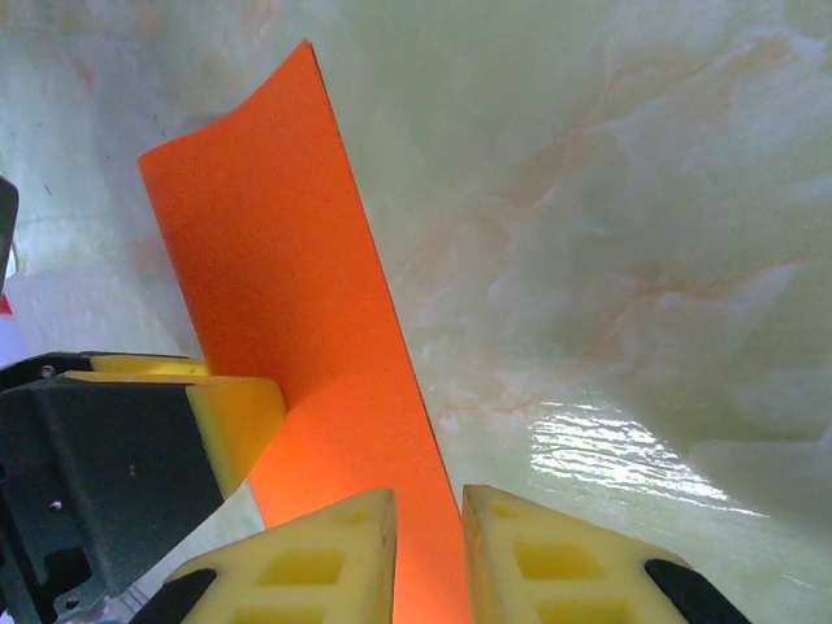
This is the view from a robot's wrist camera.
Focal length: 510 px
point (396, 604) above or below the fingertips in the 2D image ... below
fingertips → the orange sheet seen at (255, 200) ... 11.9 cm
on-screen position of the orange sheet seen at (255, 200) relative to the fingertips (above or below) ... above
